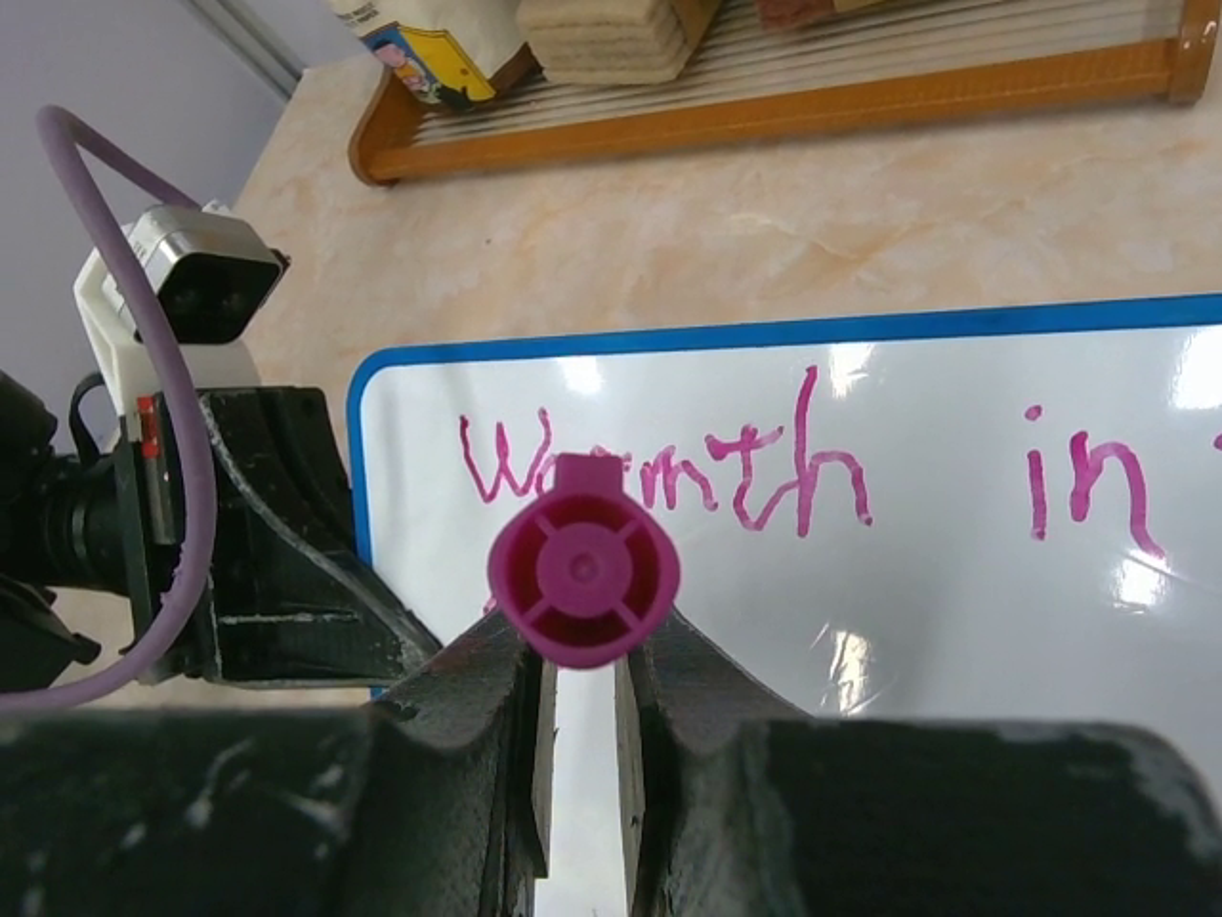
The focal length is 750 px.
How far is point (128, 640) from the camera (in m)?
0.488
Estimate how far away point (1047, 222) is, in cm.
30.9
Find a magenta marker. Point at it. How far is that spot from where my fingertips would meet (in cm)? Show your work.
Where the fingertips would meet: at (592, 566), depth ≈ 14.9 cm
Magenta marker: at (583, 568), depth ≈ 7.5 cm
Ahead = object depth - fingertip depth = 7.5 - 14.9 = -7.4 cm
Right of the fingertips ≈ 0.1 cm
Down from the fingertips ≈ -1.0 cm
Straight-line distance = √(ahead² + right² + down²) = √((-7.4)² + 0.1² + (-1.0)²) = 7.5 cm
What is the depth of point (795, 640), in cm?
18.1
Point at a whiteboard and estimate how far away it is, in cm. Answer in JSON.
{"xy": [951, 514], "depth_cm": 16.0}
